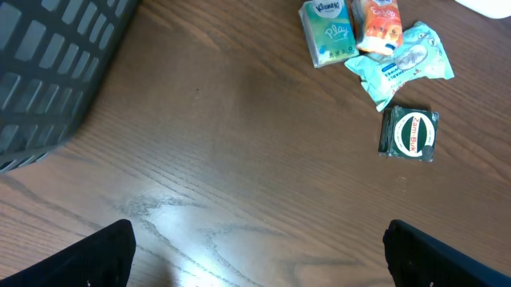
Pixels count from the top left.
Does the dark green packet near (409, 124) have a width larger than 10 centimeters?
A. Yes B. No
B.
